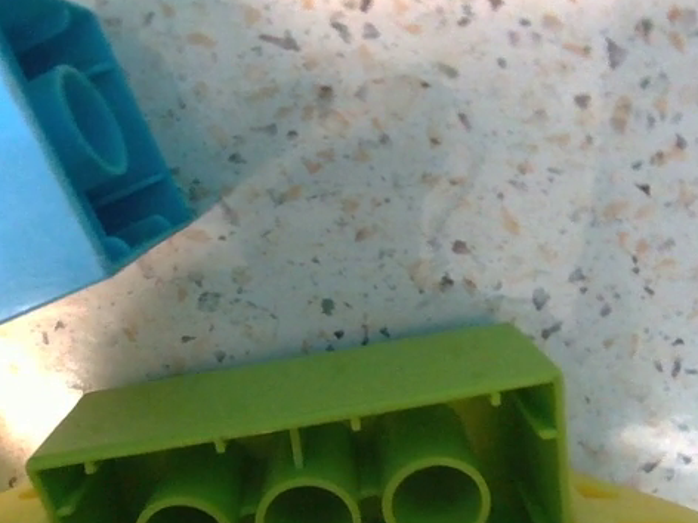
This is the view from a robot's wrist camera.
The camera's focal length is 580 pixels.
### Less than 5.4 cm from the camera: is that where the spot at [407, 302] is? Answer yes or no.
no

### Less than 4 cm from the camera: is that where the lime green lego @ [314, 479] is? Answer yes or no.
no

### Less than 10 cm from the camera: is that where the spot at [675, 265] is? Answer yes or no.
yes

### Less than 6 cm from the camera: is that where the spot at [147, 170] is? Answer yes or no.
no

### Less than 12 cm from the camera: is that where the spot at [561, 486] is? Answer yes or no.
yes

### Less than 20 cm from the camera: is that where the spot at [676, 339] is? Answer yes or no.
yes

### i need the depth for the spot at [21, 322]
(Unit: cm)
9 cm

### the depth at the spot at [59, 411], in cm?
9 cm

